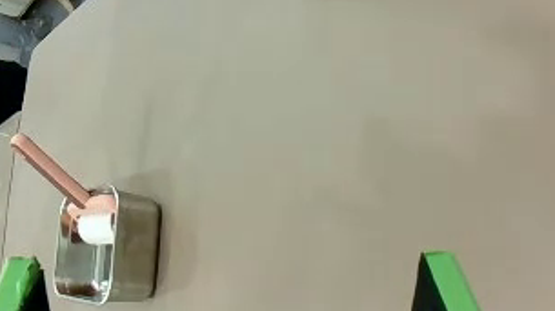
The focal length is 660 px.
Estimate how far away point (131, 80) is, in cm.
83.4
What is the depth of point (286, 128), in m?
0.54
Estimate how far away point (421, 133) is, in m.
0.42
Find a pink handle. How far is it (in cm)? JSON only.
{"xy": [22, 144], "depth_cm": 68.5}
